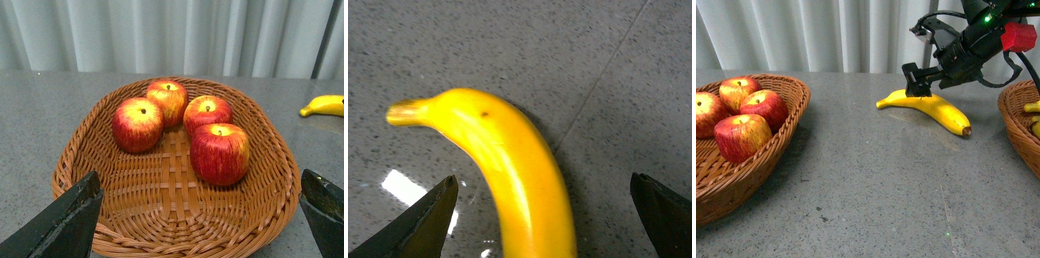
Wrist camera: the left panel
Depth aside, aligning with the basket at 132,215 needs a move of 2.0 inches to the left and 5.3 inches down.
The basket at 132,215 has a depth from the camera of 9.6 inches.
